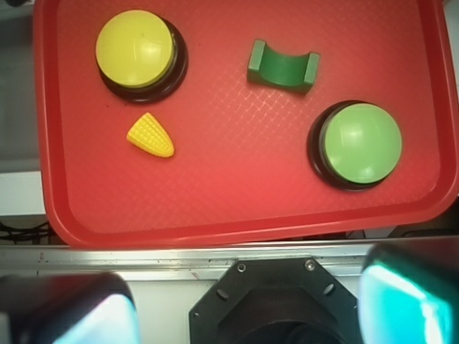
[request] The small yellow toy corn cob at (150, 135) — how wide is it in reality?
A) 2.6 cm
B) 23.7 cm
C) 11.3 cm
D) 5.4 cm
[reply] A)
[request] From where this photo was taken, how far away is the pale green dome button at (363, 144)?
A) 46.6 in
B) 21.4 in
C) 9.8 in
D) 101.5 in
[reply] C)
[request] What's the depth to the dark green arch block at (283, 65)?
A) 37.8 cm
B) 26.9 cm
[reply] B)
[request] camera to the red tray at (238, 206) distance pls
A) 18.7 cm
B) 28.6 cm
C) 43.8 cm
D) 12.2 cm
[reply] B)
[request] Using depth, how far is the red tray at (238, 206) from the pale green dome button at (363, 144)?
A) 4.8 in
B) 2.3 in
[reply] A)
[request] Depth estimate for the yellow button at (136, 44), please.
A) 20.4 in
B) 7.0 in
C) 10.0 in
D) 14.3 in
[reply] C)
